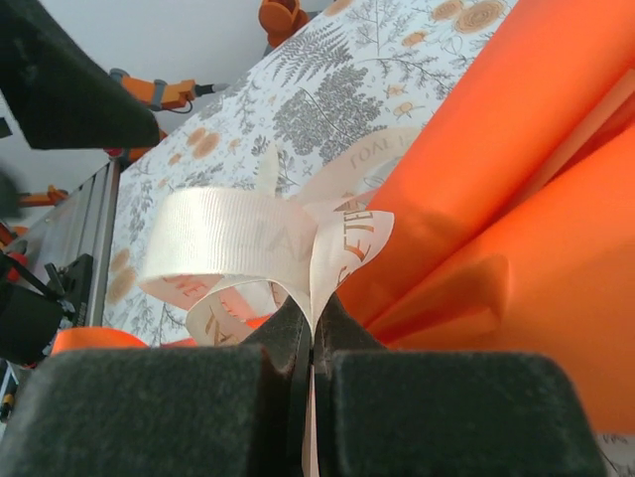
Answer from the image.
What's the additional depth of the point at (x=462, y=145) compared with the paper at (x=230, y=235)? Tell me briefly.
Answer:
About 0.042 m.
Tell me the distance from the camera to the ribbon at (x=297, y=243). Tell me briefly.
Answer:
Depth: 0.114 m.
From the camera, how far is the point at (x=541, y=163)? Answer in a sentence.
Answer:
It's roughly 0.138 m from the lens.
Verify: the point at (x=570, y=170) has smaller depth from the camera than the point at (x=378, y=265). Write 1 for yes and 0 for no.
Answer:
1
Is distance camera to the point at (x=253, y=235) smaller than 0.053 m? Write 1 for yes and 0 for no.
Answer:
0
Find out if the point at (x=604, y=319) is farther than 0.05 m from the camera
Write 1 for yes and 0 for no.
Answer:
1
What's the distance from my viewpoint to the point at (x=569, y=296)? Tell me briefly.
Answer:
Maybe 0.112 m.
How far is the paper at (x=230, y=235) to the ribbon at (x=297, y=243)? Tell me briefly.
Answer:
Roughly 0.019 m.
